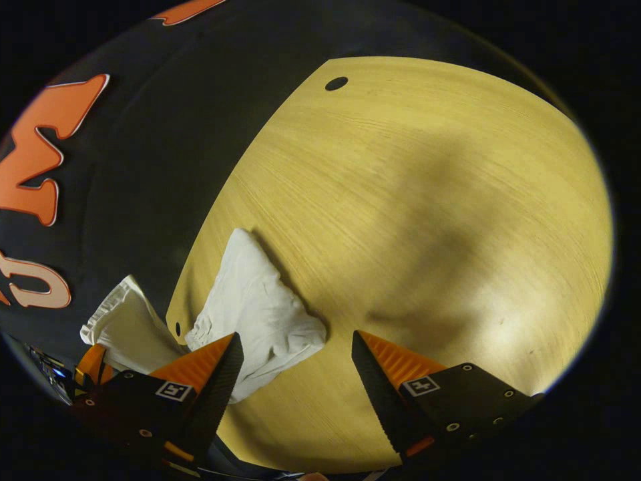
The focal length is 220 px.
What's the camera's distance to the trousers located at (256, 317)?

8.5 in

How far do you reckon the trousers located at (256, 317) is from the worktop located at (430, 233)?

8.0 in

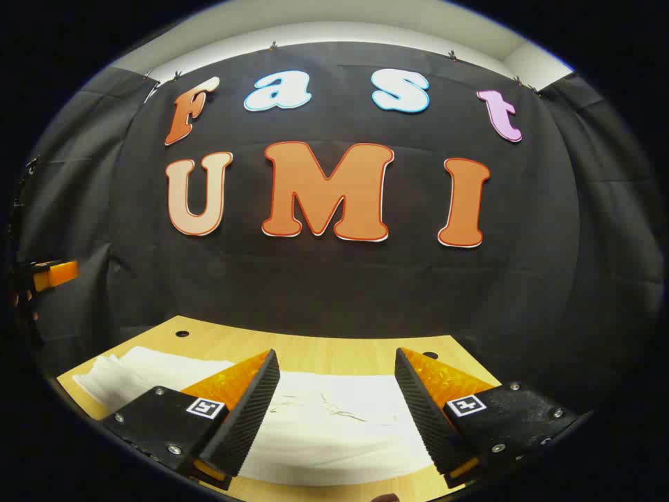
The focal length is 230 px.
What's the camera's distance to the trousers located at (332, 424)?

11.5 in

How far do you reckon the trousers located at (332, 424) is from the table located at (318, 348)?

13.8 in

